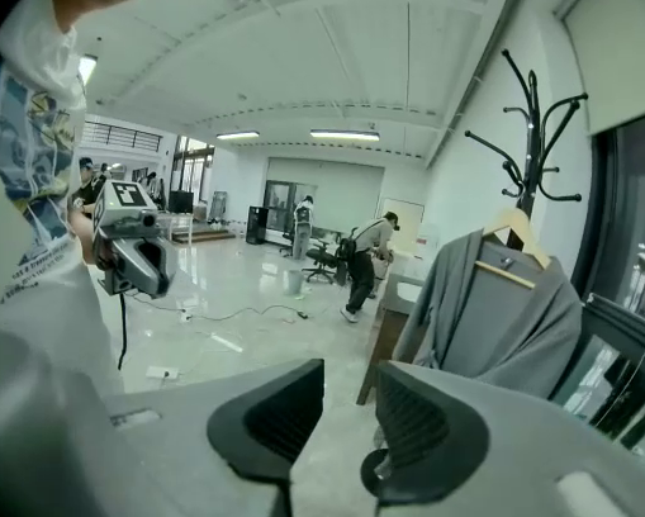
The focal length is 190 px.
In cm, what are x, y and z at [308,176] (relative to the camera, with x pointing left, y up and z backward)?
(38.1, 205.6, -464.5)

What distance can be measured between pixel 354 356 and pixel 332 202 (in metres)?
3.737

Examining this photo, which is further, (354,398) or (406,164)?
(406,164)

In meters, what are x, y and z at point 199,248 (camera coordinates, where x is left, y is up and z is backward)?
(2.674, 0.211, -3.883)

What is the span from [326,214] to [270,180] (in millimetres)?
1827

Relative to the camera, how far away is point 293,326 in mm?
1922

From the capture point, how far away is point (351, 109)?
8.383 feet

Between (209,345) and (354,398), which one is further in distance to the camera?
(209,345)

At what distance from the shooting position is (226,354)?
54.12 inches

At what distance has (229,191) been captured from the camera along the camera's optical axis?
517.4 centimetres

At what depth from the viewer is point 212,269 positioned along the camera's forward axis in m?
2.977

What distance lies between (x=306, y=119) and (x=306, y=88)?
813 millimetres

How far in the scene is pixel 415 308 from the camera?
0.628 meters

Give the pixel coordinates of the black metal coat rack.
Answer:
(531, 104)

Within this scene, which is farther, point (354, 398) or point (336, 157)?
point (336, 157)

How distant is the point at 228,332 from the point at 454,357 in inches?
69.95

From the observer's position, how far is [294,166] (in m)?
4.698

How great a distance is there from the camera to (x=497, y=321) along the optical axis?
0.992ft
